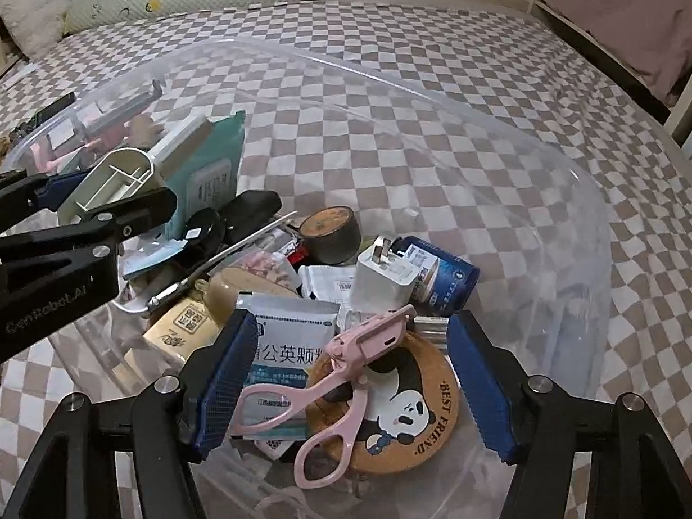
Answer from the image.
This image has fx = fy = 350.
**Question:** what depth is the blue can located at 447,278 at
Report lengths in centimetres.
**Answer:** I'd say 26.2 centimetres.

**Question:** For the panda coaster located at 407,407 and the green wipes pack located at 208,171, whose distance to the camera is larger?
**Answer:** The green wipes pack lies farther out.

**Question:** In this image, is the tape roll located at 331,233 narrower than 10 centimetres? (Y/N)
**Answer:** Y

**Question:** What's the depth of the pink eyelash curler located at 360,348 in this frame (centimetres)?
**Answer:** That's 17.5 centimetres.

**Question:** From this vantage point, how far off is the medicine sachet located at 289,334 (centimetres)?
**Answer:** The medicine sachet located at 289,334 sits about 21.2 centimetres away.

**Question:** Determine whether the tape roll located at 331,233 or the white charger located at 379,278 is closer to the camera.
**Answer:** the white charger

